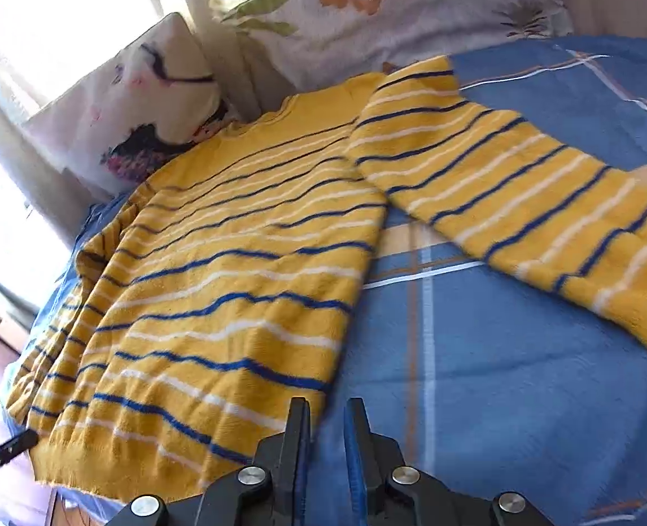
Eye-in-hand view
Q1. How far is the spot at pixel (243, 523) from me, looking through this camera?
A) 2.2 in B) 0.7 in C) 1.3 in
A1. A)

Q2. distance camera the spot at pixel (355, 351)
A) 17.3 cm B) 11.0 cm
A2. A)

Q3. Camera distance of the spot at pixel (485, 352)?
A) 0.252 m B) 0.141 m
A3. B)

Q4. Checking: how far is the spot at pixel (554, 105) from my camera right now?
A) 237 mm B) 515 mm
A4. A)

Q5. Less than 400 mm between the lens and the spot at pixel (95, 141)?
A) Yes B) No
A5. B)

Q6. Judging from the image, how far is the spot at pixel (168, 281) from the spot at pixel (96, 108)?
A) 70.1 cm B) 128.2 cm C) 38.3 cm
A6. C)

